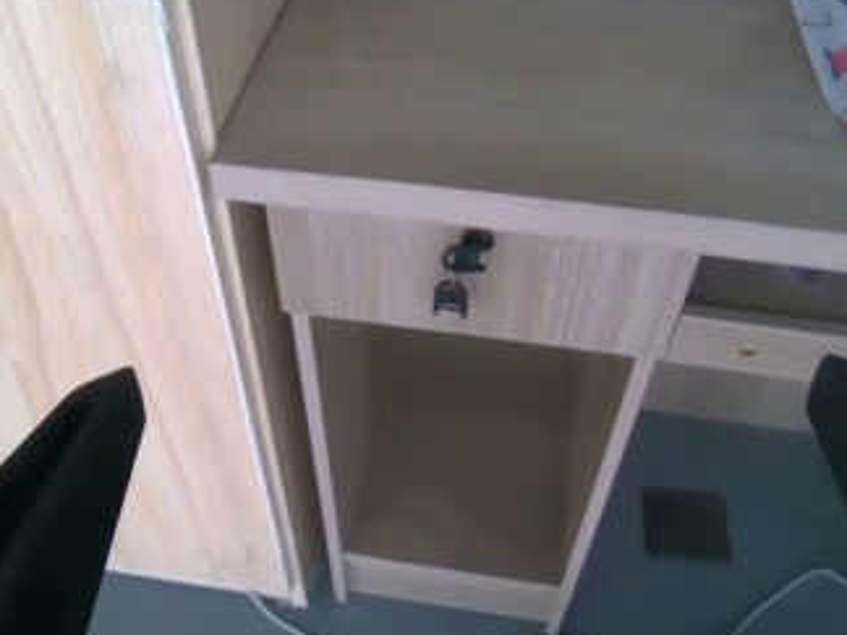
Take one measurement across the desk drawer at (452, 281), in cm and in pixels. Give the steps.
Actual span ≈ 29.4 cm
Opposite edges: (278, 264), (678, 304)
Span in pixels = √((678 - 278)² + (304 - 264)²) = 402 px
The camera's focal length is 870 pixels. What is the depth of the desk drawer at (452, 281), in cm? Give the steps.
Distance from the camera = focal length × actual span / span in pixels = 870 × 29.4 / 402 = 63.6 cm
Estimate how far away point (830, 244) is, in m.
0.559
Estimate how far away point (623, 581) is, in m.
1.177
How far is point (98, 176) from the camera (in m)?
0.579
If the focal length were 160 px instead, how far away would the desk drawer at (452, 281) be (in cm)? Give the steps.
Distance from the camera = focal length × actual span / span in pixels = 160 × 29.4 / 402 = 11.7 cm
